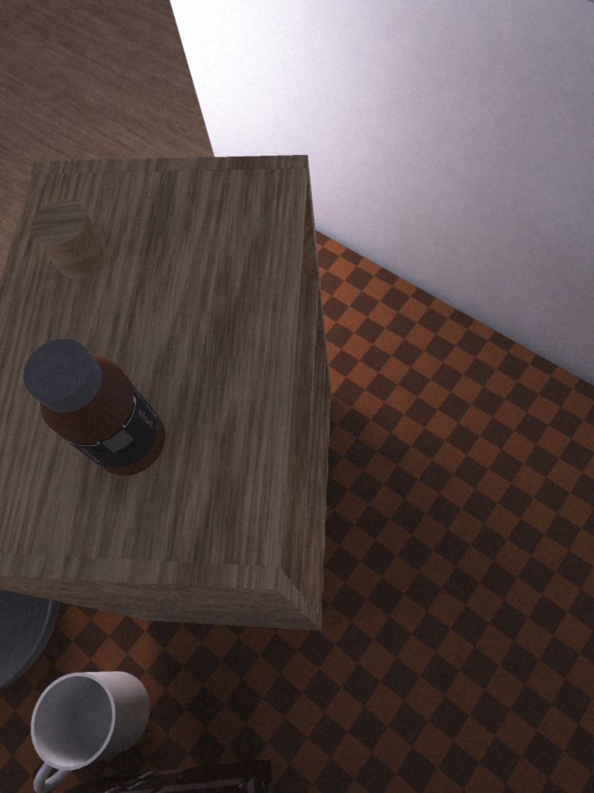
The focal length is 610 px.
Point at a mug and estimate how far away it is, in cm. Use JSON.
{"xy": [86, 722], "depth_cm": 66.2}
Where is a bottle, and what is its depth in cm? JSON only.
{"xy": [94, 406], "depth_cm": 27.6}
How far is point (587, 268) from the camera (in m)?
0.637
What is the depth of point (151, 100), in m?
2.019
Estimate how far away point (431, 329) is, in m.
0.818
